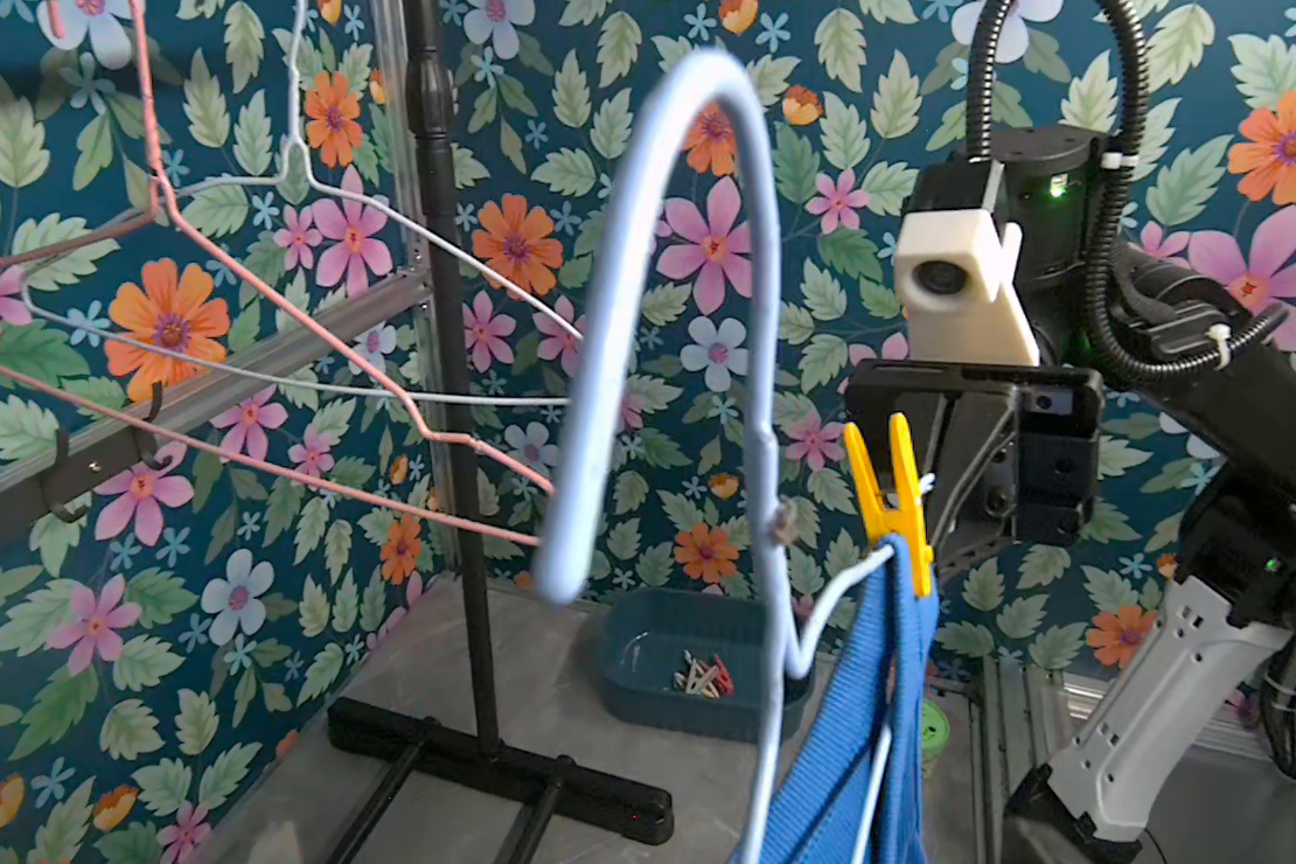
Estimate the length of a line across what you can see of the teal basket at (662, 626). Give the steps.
Physical span ~ 17.1 cm
Opposite edges: (670, 728), (692, 592)
Span in the image = sqrt((692 - 670)**2 + (728 - 592)**2) = 138 px
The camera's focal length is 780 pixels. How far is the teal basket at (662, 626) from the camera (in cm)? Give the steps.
Distance = focal length * physical span / span in the image = 780 * 17.1 / 138 = 96.7 cm
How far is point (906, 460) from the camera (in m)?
0.273
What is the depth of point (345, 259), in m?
0.887
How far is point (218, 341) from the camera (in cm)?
73.4
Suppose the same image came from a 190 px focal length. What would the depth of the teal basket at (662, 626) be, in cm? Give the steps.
Distance = focal length * physical span / span in the image = 190 * 17.1 / 138 = 23.5 cm
